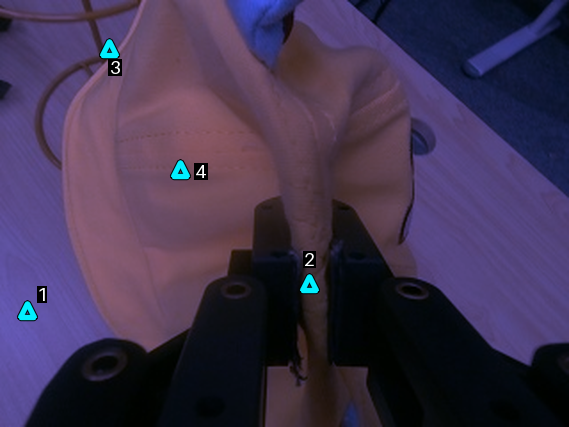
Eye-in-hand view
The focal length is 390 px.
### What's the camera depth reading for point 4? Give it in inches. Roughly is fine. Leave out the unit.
6

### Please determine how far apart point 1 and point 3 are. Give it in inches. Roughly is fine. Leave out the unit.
11

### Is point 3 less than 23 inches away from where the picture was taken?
yes

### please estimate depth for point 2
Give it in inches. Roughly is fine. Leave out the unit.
3

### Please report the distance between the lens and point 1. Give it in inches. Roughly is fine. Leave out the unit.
12

